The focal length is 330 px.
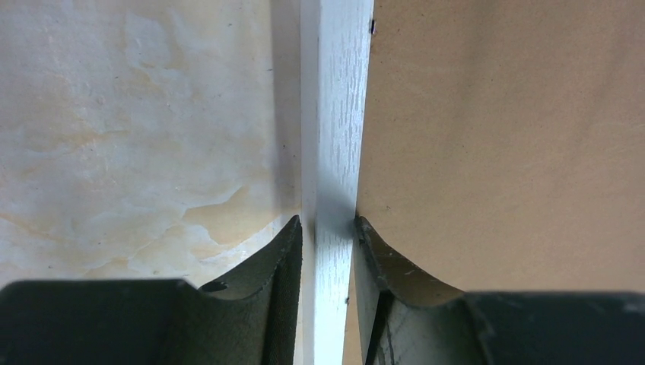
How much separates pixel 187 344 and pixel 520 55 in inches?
6.25

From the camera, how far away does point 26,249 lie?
0.130m

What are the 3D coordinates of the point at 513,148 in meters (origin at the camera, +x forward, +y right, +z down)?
(0.162, 0.092, -0.017)

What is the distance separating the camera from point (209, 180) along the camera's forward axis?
0.452ft

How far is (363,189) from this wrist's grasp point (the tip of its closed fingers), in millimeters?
24

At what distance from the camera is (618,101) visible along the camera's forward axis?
0.520 feet

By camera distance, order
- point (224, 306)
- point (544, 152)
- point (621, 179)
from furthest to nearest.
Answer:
1. point (621, 179)
2. point (544, 152)
3. point (224, 306)

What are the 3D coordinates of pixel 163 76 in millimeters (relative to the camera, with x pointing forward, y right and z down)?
(113, -57, -37)

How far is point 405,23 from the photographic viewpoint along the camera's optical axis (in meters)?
0.122

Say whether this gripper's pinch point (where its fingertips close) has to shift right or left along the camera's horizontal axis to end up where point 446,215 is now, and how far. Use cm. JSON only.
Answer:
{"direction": "right", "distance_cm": 6.4}

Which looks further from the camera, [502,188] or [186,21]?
[502,188]

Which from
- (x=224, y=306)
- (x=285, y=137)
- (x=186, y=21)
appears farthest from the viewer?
(x=285, y=137)

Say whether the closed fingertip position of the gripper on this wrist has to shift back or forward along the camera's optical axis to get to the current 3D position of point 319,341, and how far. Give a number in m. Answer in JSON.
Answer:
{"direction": "forward", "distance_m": 0.023}

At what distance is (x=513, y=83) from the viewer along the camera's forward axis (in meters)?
0.144

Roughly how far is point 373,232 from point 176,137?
83 millimetres

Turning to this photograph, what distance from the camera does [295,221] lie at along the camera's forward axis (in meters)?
0.137

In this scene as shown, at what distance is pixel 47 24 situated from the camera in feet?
0.321

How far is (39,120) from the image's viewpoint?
10.9 cm

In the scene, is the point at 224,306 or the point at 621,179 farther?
the point at 621,179

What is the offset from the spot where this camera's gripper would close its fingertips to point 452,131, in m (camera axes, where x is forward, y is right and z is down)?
(0.001, 0.057, -0.042)

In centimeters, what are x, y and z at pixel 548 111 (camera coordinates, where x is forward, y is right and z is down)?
(15.5, 10.5, -3.4)

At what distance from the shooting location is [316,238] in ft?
0.462

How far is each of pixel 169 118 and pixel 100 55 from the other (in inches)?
1.10

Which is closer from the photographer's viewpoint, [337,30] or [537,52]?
[337,30]

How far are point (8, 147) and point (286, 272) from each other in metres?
0.107

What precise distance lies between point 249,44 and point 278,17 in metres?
0.014

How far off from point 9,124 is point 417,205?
0.543 ft
